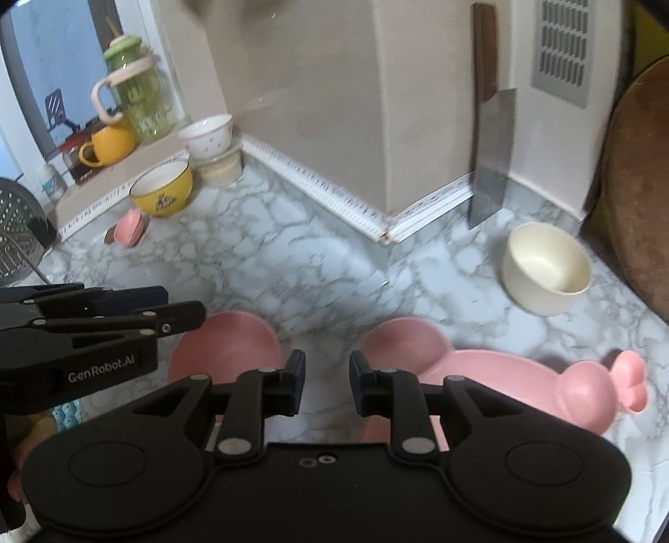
depth from camera for the point at (493, 186)
Use mm. Return JSON. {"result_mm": 376}
What is the depth value of the point at (463, 246)? Use mm. Return JSON. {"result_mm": 382}
How much distance separates the camera from the point at (151, 474)? Use mm. Return JSON. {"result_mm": 43}
Need to know the nearer one: the point at (231, 24) or the point at (390, 463). Return JSON. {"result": "point at (390, 463)"}
